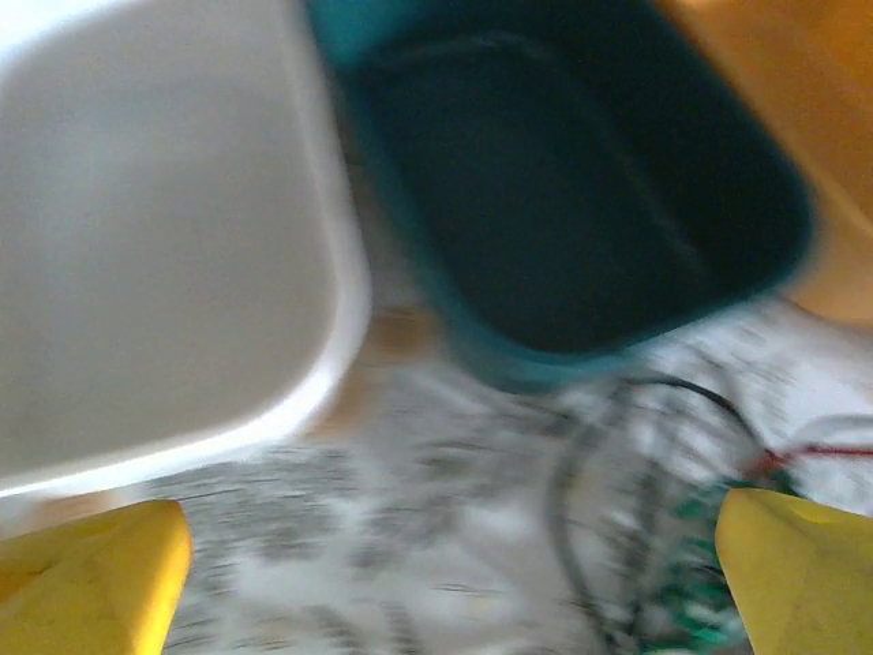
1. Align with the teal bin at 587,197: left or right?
right
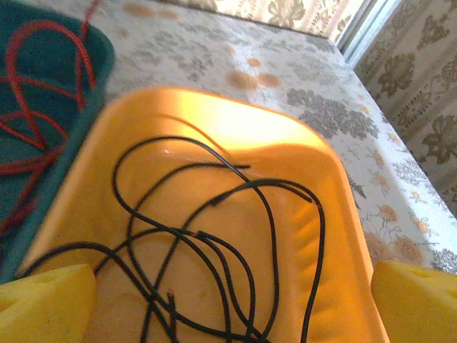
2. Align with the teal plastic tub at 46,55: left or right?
left
